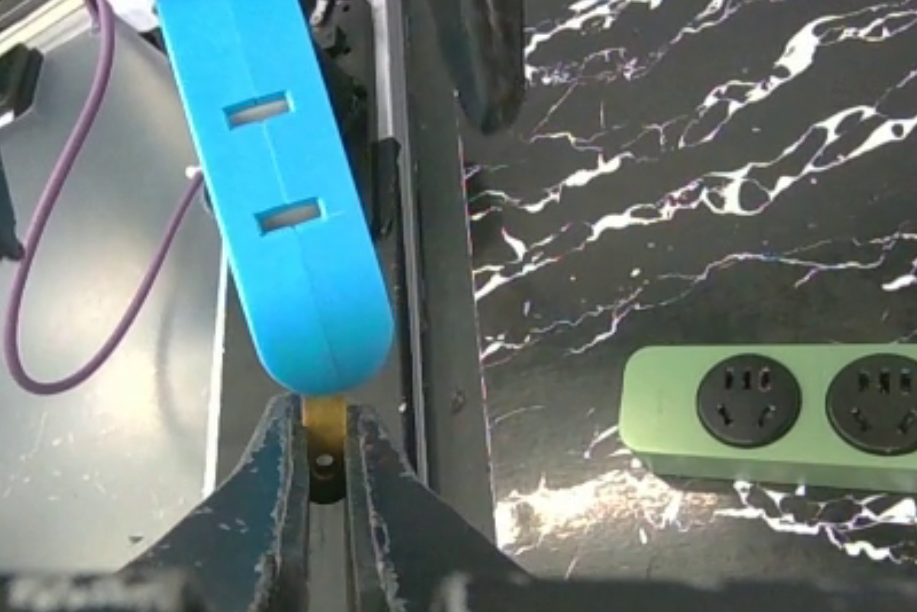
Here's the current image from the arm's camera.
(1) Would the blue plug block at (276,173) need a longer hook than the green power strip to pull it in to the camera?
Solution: no
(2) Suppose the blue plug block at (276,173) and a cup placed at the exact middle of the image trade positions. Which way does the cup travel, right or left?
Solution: left
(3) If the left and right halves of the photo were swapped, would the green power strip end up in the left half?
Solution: yes
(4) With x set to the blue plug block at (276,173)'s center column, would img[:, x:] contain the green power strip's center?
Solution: yes
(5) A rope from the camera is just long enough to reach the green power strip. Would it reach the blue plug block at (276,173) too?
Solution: yes
